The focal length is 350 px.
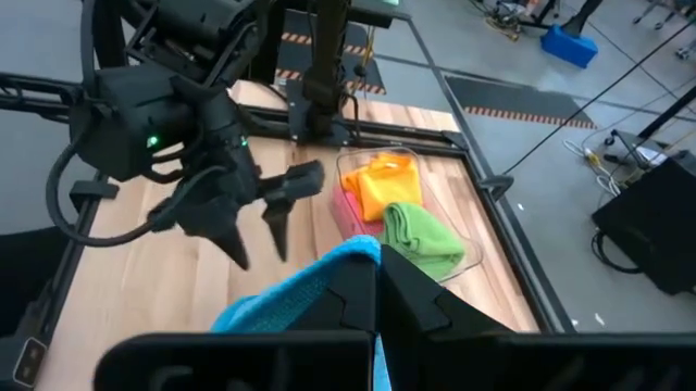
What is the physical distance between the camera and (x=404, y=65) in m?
2.932

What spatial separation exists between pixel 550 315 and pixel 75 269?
0.743 meters

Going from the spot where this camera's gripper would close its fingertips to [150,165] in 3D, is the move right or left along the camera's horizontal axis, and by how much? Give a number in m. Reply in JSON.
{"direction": "left", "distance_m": 0.167}

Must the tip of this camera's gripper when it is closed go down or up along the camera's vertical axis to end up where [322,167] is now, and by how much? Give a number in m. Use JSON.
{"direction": "up", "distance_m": 0.048}

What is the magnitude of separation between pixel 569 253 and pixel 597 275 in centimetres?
18.2

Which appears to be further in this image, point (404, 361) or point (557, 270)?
point (557, 270)

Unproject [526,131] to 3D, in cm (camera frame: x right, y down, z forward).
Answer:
(143.6, -52.4, 281.2)

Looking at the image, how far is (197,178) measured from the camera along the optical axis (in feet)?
0.993

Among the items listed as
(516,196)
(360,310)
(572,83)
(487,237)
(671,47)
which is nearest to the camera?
(360,310)

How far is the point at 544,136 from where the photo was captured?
9.320ft

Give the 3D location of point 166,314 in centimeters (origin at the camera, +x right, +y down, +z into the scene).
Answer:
(-23.9, 15.5, 46.7)

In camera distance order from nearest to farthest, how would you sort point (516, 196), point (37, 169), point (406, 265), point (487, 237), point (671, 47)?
point (406, 265) < point (487, 237) < point (37, 169) < point (516, 196) < point (671, 47)

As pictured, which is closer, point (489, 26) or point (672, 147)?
point (672, 147)

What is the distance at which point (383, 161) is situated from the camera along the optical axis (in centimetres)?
62.8

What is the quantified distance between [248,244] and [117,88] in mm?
357

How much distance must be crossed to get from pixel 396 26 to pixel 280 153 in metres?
3.170

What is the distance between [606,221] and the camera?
224.9cm

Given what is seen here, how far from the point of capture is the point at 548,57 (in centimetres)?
404.2

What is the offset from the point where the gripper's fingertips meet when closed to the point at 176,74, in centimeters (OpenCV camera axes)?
(-14.4, -11.5, 16.8)

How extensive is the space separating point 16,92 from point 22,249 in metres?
0.285

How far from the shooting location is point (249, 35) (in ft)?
0.960

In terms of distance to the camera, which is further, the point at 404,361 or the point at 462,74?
the point at 462,74

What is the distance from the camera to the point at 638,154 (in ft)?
9.095

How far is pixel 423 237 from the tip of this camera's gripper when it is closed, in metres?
0.415

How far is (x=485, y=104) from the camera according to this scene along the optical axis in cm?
289.0

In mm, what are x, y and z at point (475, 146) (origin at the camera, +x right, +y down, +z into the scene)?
(901, -360, 2472)

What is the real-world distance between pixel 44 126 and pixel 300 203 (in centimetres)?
128.9
